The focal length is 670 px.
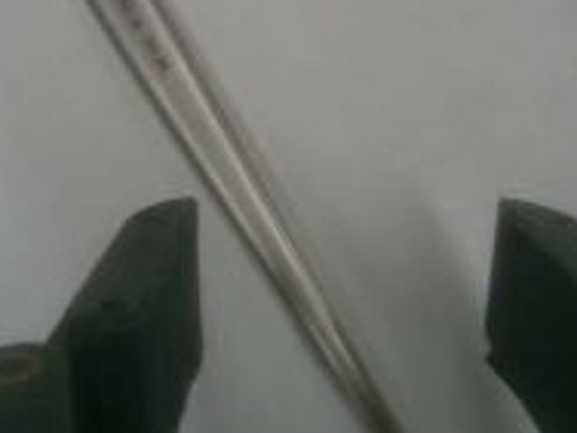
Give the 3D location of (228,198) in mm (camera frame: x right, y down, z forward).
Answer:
(-11, -4, 128)

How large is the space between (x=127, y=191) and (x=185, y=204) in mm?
16

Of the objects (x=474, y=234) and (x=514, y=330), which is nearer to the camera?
(x=514, y=330)

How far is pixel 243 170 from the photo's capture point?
128 millimetres

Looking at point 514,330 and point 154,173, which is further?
point 154,173

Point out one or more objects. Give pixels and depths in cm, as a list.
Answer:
- fork (228, 148): 12.9 cm

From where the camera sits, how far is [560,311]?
8.1 cm

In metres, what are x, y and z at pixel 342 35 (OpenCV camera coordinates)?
(0.011, -0.036, 0.131)

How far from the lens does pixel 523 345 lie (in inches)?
3.54

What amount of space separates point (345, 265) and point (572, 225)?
47mm

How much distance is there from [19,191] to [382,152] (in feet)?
0.241

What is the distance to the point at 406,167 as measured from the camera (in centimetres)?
12.8

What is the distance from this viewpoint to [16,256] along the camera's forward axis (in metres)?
0.134

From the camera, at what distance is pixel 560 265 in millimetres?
81

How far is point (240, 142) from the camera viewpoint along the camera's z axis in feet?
0.427

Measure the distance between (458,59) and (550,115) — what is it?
0.020 metres

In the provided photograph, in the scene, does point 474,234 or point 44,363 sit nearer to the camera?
point 44,363

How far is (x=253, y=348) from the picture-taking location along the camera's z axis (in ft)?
0.420
